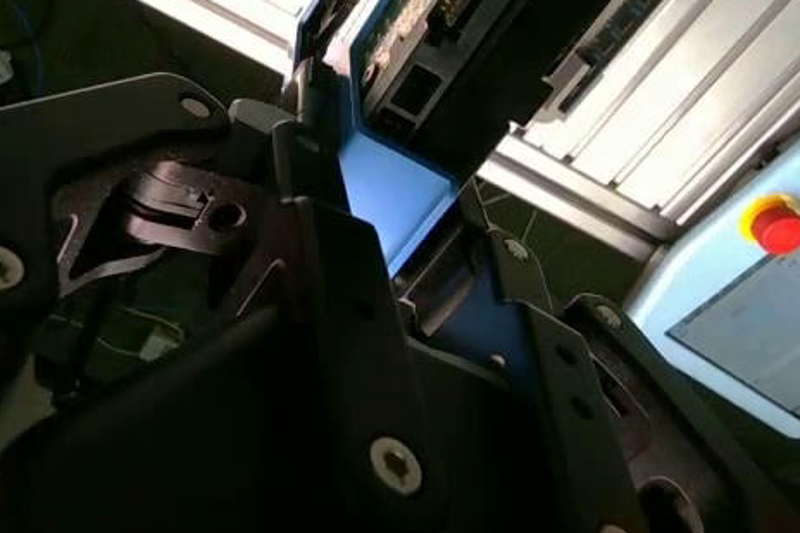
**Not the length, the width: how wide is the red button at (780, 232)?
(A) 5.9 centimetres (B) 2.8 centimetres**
(B)

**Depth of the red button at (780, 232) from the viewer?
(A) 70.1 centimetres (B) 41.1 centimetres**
(B)

